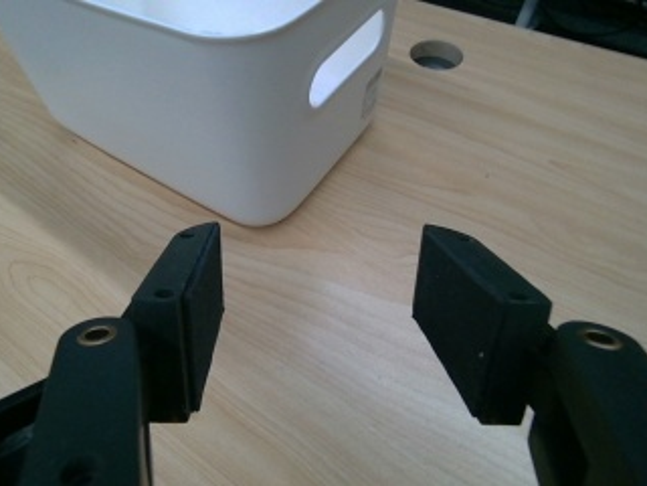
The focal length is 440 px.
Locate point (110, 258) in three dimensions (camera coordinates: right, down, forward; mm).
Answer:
(-146, 10, 289)

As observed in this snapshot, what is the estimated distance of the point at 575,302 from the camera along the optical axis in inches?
11.09

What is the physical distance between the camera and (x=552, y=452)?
7.3 centimetres

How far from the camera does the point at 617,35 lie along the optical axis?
1.66m

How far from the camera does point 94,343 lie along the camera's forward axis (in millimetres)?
64

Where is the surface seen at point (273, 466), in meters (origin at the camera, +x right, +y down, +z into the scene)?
(-0.026, 0.114, 0.222)

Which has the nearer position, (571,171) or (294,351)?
(294,351)

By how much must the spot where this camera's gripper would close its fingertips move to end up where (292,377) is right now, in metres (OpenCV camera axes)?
(-0.017, 0.070, 0.135)

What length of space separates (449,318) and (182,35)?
16.1 centimetres

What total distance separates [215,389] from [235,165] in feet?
0.42

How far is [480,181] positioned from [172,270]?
297mm

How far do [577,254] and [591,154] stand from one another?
0.330 feet

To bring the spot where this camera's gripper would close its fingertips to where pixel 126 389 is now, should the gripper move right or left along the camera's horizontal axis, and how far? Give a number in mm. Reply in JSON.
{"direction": "left", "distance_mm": 24}

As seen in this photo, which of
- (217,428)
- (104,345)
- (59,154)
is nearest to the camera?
(104,345)

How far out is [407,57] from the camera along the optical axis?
1.398 feet

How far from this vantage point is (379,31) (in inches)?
10.93

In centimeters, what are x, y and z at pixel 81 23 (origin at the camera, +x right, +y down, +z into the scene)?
(-12.2, -11.1, 21.1)

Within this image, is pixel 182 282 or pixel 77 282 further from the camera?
pixel 77 282

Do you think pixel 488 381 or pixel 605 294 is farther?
pixel 605 294

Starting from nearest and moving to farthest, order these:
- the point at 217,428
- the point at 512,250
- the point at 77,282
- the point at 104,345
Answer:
the point at 104,345, the point at 217,428, the point at 77,282, the point at 512,250

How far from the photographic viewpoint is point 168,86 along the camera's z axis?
216mm

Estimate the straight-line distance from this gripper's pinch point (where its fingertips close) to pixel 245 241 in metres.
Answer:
0.19

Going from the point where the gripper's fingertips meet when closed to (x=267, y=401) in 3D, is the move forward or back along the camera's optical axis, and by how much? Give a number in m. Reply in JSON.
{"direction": "forward", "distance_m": 0.127}

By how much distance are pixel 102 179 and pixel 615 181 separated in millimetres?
387

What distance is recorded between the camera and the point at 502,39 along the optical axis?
445mm

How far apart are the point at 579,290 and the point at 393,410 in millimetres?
143

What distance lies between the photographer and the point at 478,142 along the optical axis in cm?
36.1
